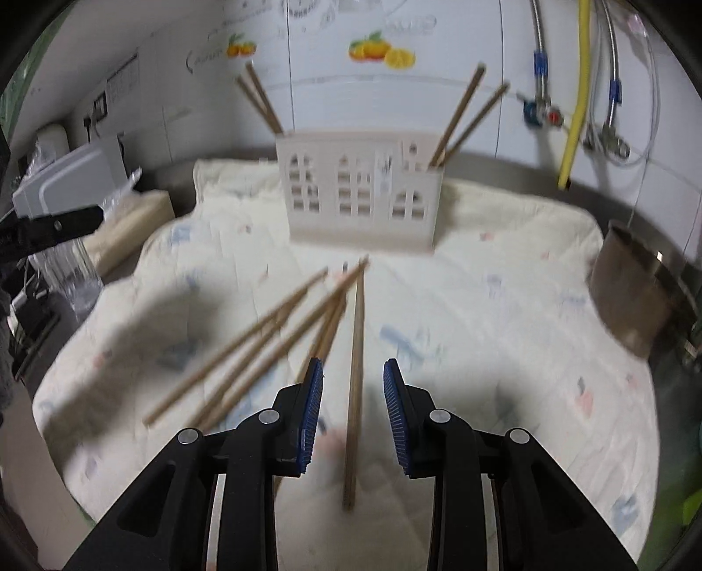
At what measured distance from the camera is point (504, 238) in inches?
13.68

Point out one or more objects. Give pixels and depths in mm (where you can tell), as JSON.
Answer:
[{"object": "steel pot", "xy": [632, 286]}, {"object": "beige slotted utensil holder", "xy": [362, 189], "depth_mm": 281}]

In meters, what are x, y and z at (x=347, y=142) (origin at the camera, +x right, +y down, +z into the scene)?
(-0.002, -0.160, 0.246)

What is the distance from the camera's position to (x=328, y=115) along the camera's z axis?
14.23 inches

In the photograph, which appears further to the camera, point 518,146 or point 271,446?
point 518,146

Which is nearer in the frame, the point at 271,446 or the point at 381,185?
the point at 271,446

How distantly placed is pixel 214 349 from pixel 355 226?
0.21m

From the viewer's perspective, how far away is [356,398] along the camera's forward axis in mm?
182

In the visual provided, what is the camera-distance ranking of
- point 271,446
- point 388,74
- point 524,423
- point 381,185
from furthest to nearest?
point 388,74 > point 381,185 > point 524,423 > point 271,446

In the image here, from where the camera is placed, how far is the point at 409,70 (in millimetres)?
284

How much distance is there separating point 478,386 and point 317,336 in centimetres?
13.7

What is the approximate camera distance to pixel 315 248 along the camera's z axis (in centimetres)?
33.9

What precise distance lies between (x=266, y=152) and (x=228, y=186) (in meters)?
0.10

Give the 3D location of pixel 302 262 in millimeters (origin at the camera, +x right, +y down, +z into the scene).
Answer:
(-56, -42, 315)

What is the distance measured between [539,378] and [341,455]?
6.72 inches

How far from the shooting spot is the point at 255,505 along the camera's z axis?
44 millimetres

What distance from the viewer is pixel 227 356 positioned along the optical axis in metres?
0.21

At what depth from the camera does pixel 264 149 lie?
0.40 m
